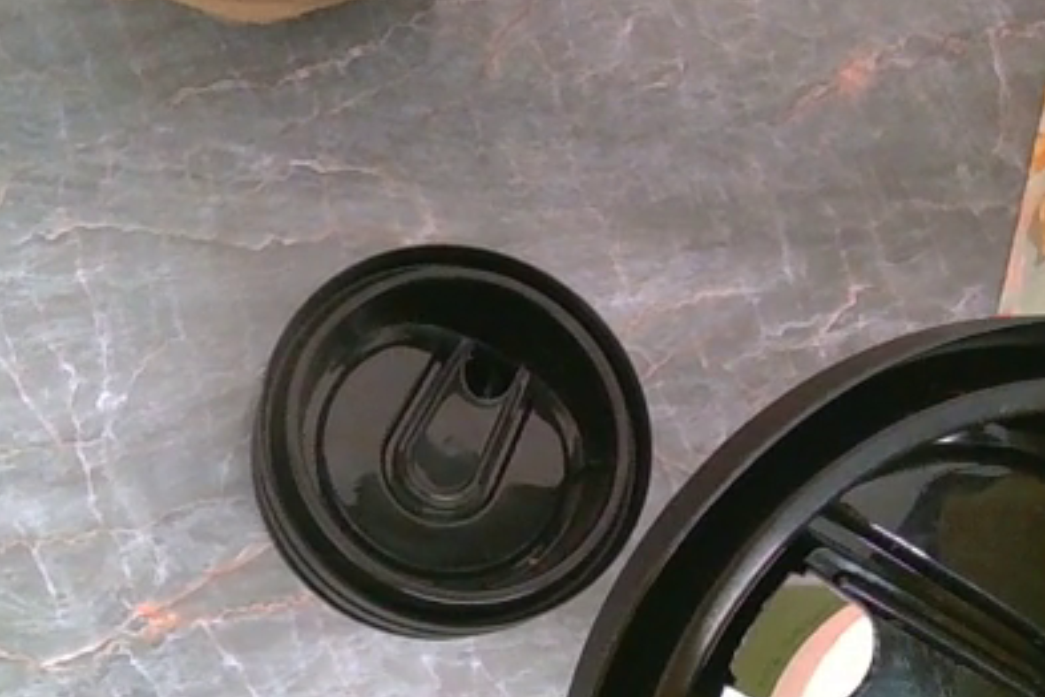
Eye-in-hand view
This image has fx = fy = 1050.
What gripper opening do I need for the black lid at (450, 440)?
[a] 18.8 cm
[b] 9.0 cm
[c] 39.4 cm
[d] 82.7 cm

[b] 9.0 cm

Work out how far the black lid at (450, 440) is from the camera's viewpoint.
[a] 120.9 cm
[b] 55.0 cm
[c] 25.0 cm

[c] 25.0 cm

